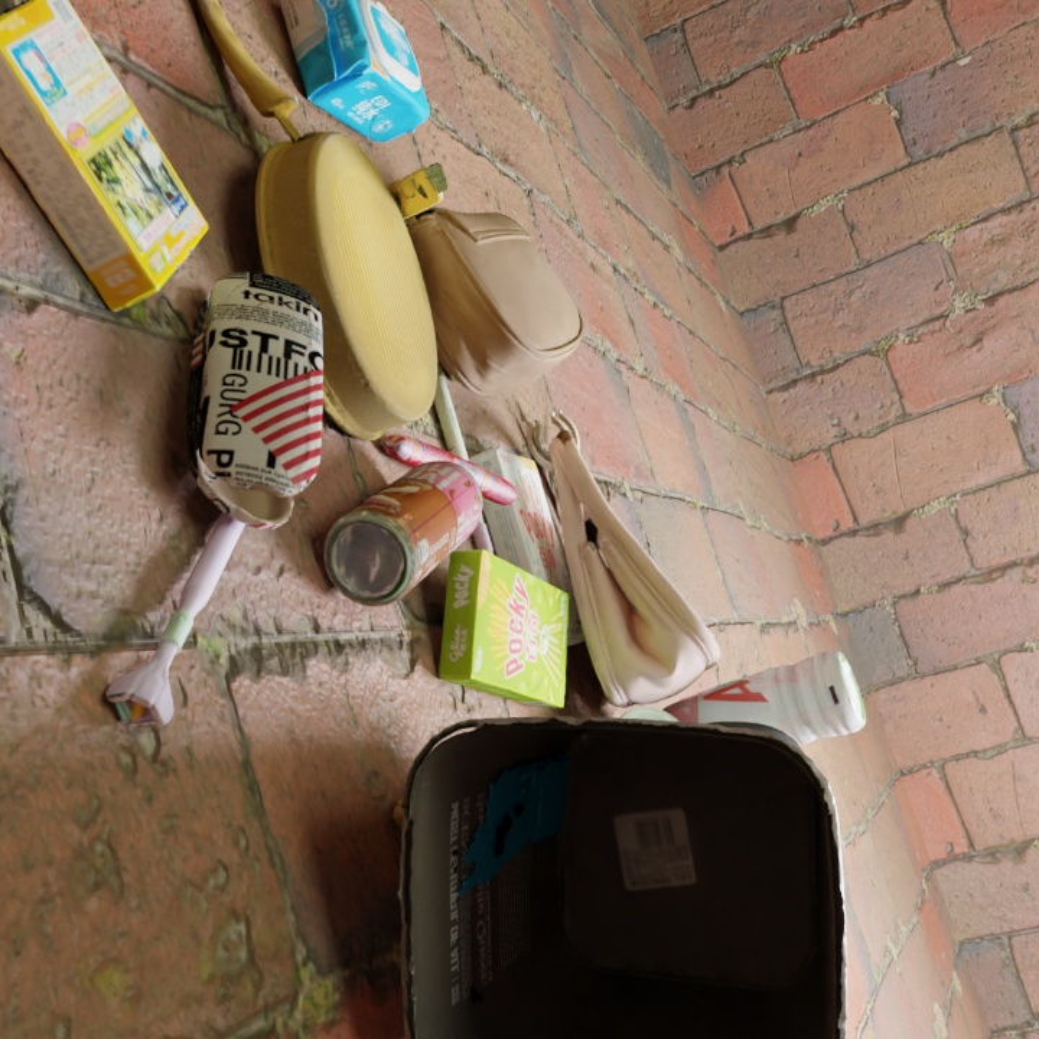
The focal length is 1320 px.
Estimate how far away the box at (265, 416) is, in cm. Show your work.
Edges: (260, 274), (260, 529)
Physical span ~ 13.4 cm
Apparent span = 529 - 274 = 255 px
Depth = focal length * physical span / apparent span = 1320 * 13.4 / 255 = 69.4 cm
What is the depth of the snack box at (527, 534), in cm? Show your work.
Edges: (517, 454), (570, 644)
Physical span ~ 15.5 cm
Apparent span = sqrt((570 - 517)**2 + (644 - 454)**2) = 197 px
Depth = focal length * physical span / apparent span = 1320 * 15.5 / 197 = 103.9 cm
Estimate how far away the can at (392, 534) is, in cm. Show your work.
Edges: (326, 574), (476, 468)
Physical span ~ 11.2 cm
Apparent span = sqrt((476 - 326)**2 + (574 - 468)**2) = 184 px
Depth = focal length * physical span / apparent span = 1320 * 11.2 / 184 = 80.3 cm
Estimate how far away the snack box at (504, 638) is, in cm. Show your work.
Edges: (504, 560), (504, 699)
Physical span ~ 9.6 cm
Apparent span = 699 - 560 = 139 px
Depth = focal length * physical span / apparent span = 1320 * 9.6 / 139 = 91.2 cm
